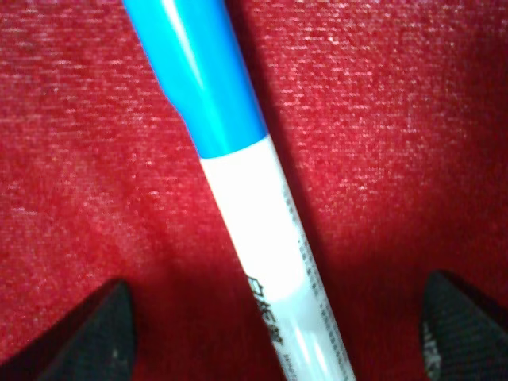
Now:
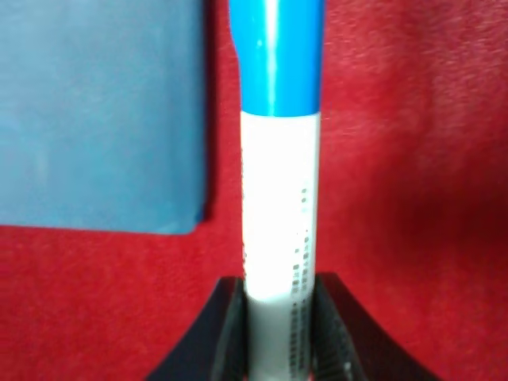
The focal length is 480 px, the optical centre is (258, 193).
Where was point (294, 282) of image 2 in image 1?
moved
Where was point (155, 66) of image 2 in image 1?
out of view
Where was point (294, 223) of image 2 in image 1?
moved
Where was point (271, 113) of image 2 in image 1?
moved
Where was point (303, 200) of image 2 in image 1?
moved
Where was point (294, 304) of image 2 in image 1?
moved
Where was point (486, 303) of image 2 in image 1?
out of view
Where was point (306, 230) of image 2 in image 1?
moved
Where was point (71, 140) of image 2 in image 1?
out of view
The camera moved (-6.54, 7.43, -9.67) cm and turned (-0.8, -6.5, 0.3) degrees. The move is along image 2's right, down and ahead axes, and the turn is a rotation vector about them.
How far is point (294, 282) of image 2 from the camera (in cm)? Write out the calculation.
Match in image 1: it moved, so can't triangulate
Estimated depth ≈ 9.6 cm
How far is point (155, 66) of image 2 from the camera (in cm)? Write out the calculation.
Match in image 1: out of view, so can't triangulate
Estimated depth ≈ 20.0 cm
